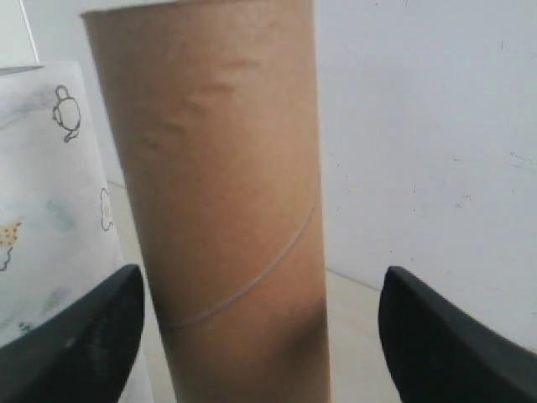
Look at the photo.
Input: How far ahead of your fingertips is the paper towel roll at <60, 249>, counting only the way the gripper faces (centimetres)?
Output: 8.7
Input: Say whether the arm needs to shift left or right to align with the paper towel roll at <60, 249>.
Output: left
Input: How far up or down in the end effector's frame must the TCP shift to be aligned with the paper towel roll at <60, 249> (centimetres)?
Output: down 3.3
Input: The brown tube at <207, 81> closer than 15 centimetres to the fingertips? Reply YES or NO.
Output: YES.
